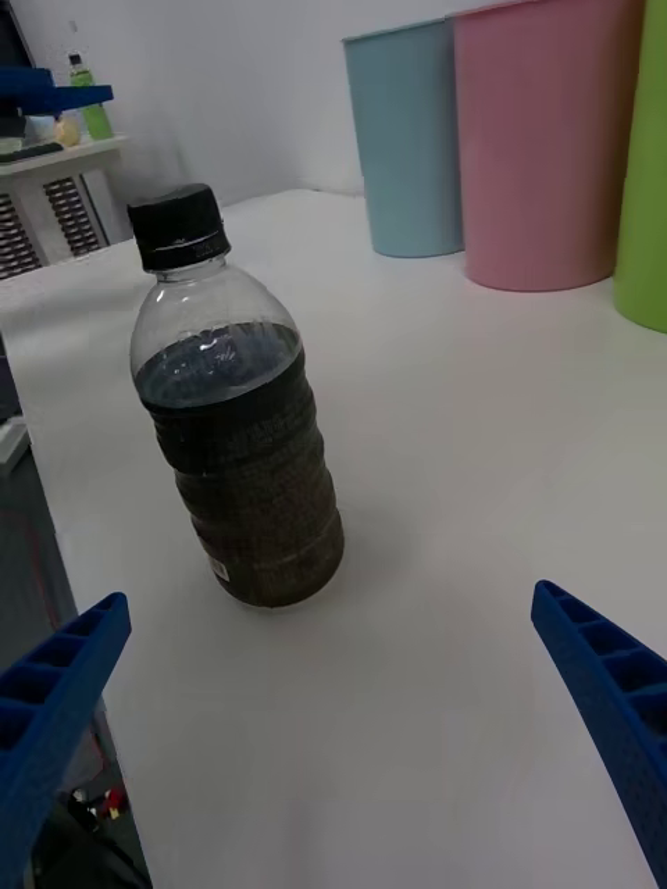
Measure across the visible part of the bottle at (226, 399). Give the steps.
Actual span ~ 6.1 cm
Endpoints: (154, 424), (303, 373)
Span in the image = sqrt((303 - 154)**2 + (424 - 373)**2) = 157 px
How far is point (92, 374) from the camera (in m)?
0.53
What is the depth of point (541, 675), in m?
0.22
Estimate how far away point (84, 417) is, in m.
0.46
